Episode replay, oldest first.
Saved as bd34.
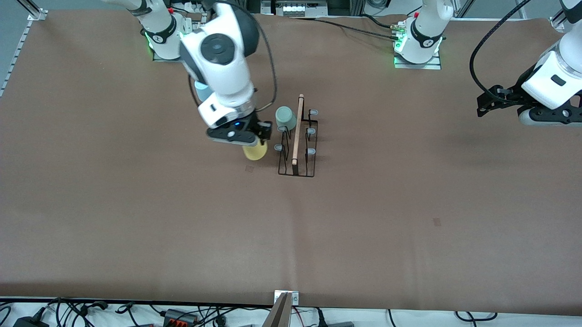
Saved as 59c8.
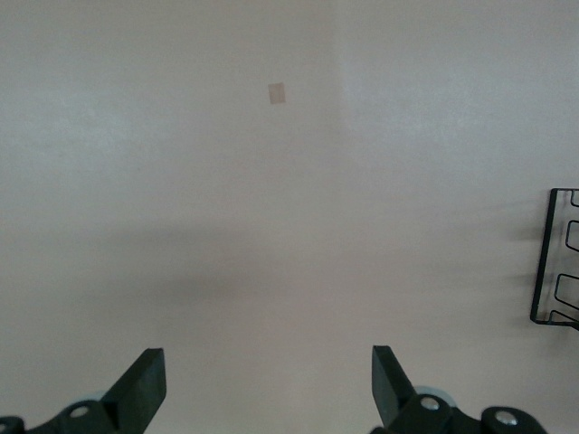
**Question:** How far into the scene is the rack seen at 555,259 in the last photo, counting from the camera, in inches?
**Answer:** ~22.5 inches

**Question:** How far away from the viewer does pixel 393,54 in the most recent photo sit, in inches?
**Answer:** ~20.8 inches

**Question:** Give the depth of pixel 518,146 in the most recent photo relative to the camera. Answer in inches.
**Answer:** ~21.4 inches

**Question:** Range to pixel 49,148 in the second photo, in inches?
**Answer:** ~22.2 inches

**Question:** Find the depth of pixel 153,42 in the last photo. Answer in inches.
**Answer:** ~21.0 inches

